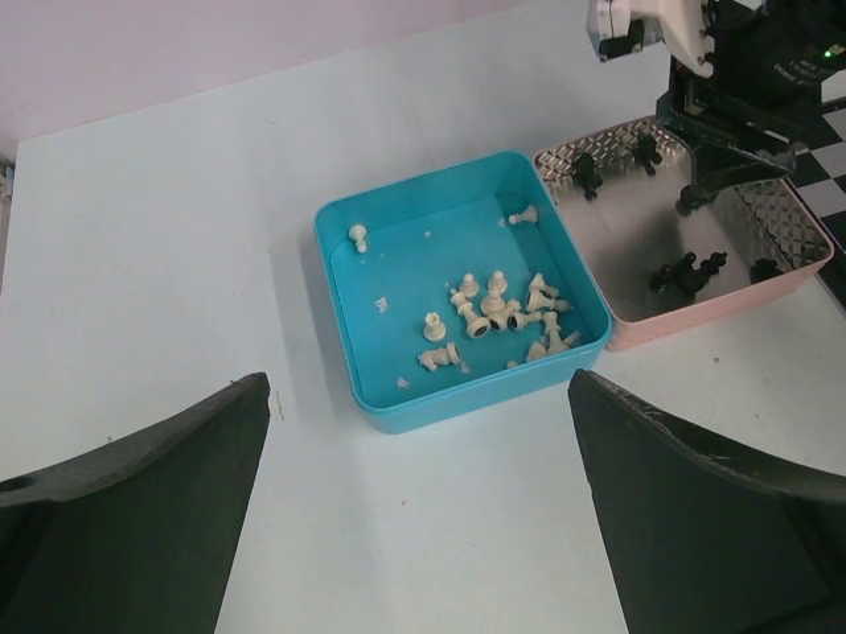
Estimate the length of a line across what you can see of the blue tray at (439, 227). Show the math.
Physical size ≈ 19.4 cm
Edges: (425, 174), (496, 401)
Size in the image = sqrt((496 - 425)^2 + (401 - 174)^2) = 238 px
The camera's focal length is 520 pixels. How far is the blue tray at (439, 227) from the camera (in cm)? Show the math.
Depth = focal length * physical size / size in the image = 520 * 19.4 / 238 = 42.4 cm
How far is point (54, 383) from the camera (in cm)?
43.6
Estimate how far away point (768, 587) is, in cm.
6.6
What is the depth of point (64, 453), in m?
0.41
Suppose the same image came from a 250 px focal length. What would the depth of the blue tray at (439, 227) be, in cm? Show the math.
Depth = focal length * physical size / size in the image = 250 * 19.4 / 238 = 20.4 cm
